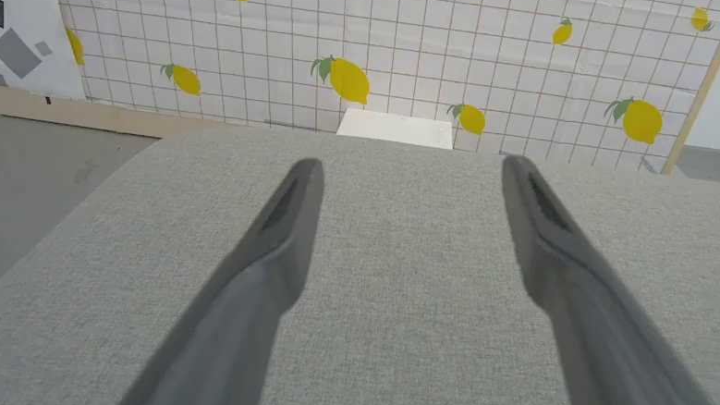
What distance is pixel 212,114 from the camera at? Measure in cm.
99
Which is nearer to us in this shot, pixel 129,115 or pixel 713,19?
pixel 713,19
Give the 3D distance separating pixel 212,114 and pixel 129,115. Measure in cm.
20
200 cm — is pixel 112,92 closer than that to the camera?
yes
Find the depth of pixel 704,119. Measure in cm.
102
From the camera, how far is pixel 293,77? Measure in cm.
92
